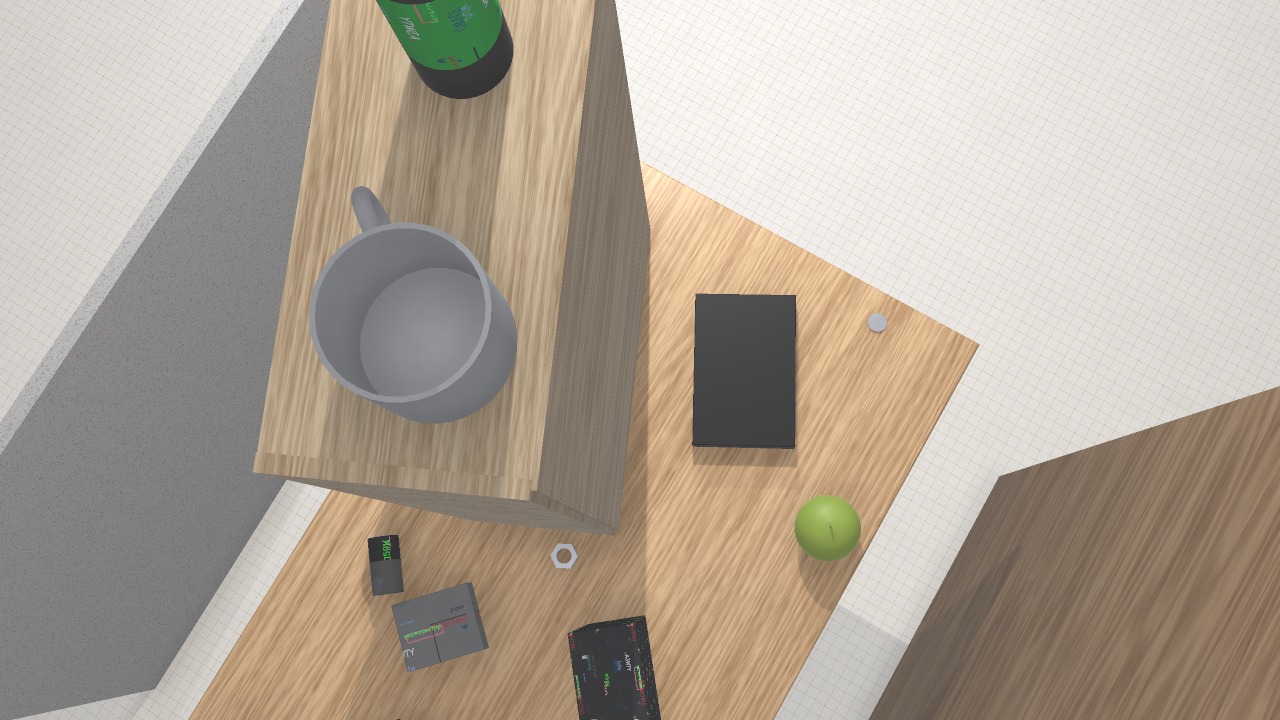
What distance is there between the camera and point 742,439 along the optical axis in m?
1.24

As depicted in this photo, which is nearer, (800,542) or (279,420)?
(279,420)

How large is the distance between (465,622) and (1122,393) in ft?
3.98

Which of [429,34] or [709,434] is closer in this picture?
[429,34]

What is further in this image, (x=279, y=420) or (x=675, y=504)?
(x=675, y=504)

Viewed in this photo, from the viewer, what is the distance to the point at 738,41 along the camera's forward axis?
6.695ft

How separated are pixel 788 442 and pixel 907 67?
1032 millimetres

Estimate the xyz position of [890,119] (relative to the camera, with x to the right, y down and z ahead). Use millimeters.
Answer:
(435, -417, 2000)

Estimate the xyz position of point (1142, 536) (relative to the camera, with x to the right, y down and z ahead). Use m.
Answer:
(0.473, 0.166, 1.084)

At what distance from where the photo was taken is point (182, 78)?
6.842 feet

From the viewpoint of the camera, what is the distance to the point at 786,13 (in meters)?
2.04

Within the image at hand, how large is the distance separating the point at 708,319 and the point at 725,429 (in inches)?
4.82

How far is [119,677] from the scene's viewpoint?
1.74 meters

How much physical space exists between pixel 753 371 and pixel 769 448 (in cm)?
8.6

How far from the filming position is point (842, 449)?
4.105ft

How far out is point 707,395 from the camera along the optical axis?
1.25m

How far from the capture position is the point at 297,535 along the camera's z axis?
1.92 meters
